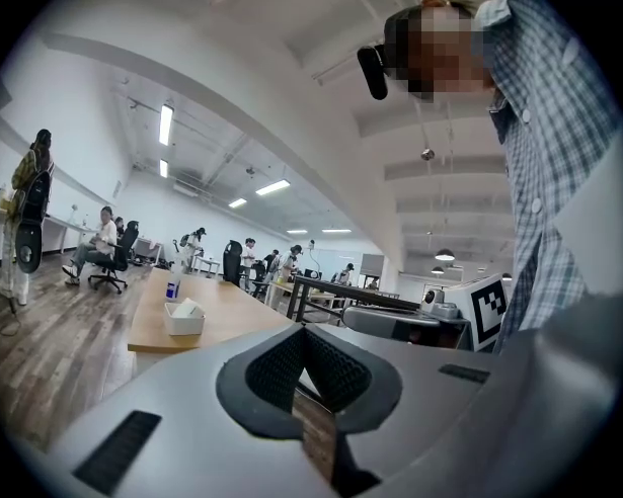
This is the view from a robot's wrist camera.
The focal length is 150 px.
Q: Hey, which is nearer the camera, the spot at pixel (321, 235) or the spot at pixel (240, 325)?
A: spot at pixel (240, 325)
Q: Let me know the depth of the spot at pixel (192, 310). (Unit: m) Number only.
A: 0.42
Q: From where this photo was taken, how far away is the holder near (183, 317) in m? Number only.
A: 0.40
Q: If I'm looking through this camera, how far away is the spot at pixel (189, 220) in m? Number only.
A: 4.75
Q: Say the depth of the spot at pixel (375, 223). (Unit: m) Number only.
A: 3.12
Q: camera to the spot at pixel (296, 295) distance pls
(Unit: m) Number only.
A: 1.65
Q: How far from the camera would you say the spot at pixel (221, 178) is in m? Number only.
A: 4.60
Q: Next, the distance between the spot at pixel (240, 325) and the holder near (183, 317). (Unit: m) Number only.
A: 0.29
